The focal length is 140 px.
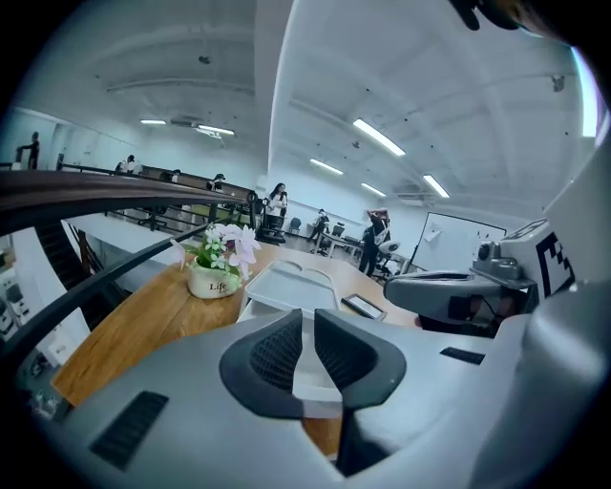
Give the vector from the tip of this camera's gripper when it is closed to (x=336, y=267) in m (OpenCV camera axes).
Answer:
(0.191, 0.114, 0.818)

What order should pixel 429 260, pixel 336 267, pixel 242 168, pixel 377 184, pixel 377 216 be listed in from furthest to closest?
pixel 377 184 > pixel 242 168 > pixel 377 216 > pixel 429 260 > pixel 336 267

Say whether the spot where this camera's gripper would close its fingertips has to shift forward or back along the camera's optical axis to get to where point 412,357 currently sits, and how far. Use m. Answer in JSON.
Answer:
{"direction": "back", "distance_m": 0.068}

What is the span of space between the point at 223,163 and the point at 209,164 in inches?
19.88

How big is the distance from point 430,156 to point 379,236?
2739 millimetres

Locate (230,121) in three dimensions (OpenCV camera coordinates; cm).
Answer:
(-235.4, -376.6, 341.2)

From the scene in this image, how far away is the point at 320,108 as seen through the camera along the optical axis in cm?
260.5

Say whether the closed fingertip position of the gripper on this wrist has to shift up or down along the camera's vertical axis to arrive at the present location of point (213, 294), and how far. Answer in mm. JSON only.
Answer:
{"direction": "down", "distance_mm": 68}

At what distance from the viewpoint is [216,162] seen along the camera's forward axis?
166.47 inches

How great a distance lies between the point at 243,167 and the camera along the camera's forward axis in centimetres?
467.0

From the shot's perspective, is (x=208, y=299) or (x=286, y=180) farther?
(x=286, y=180)

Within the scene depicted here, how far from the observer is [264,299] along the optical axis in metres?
0.24

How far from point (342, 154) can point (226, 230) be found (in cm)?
513.4

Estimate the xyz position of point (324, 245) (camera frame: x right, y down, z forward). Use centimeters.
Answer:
(46.6, 8.9, 373.2)

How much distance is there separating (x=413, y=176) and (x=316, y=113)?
3590 mm

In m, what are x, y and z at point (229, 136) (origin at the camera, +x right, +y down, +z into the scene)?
(-2.697, -3.755, 4.059)

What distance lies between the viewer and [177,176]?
132.40 inches

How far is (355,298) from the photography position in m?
0.54

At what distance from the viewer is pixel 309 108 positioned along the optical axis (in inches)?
104.47

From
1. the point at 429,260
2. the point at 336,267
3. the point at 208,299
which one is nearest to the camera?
the point at 208,299

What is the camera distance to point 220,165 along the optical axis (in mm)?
4317

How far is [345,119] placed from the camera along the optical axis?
275.3 centimetres

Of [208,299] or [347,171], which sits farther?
[347,171]

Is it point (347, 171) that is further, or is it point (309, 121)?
point (347, 171)

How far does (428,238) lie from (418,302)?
2.57 meters

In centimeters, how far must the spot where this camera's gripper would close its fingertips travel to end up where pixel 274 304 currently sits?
15.8

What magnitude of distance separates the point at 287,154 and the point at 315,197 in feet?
6.54
